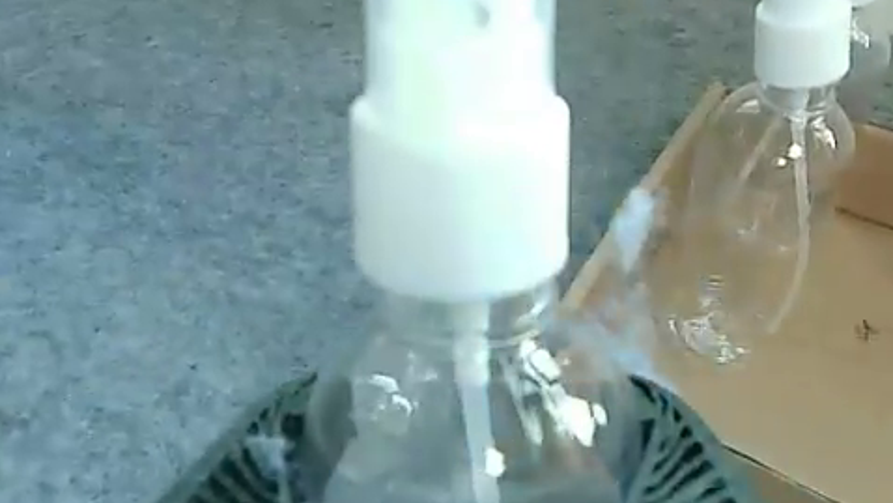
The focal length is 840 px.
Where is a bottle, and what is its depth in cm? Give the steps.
Position in the image: (778, 141)
Edge pixels: (715, 111), (853, 152)
Size in pixels = √((853 - 715)² + (152 - 111)²) = 144 px
Real size ≈ 3.8 cm
Depth = focal length · real size / size in pixels = 840 · 3.8 / 144 = 22.2 cm
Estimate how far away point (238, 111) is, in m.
0.378
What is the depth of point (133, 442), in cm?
26.0
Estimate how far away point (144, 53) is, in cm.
41.0
